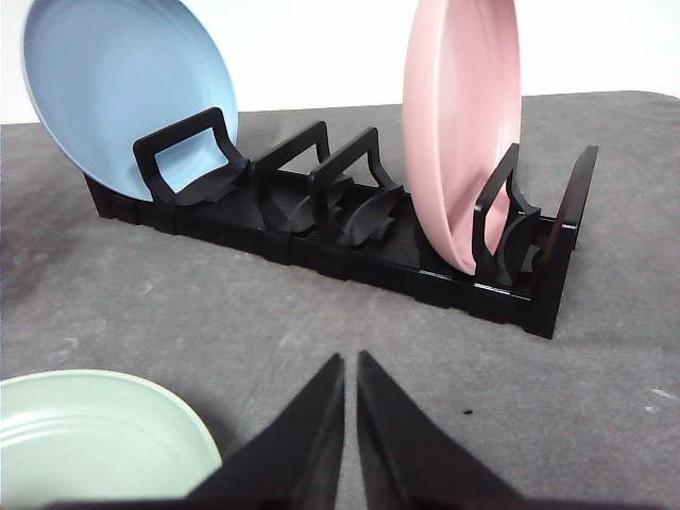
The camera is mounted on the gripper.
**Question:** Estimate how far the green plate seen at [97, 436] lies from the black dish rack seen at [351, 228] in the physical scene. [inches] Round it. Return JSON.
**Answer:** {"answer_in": 8}

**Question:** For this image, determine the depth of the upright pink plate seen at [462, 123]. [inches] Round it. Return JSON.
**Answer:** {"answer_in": 14}

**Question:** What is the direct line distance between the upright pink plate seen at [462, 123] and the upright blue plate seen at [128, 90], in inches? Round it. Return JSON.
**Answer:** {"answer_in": 12}

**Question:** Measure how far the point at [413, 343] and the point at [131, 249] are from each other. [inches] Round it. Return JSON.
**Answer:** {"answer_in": 10}

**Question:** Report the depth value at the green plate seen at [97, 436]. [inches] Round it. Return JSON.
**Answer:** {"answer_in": 9}

